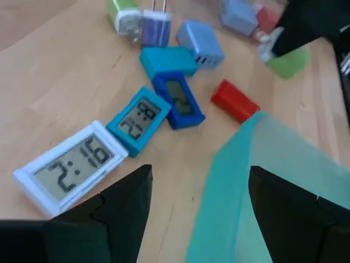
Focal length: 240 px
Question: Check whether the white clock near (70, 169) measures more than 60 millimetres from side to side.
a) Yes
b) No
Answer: b

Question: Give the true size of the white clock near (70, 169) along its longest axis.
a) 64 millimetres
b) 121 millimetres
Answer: a

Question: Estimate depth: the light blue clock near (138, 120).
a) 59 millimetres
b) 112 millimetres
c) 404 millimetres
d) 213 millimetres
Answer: d

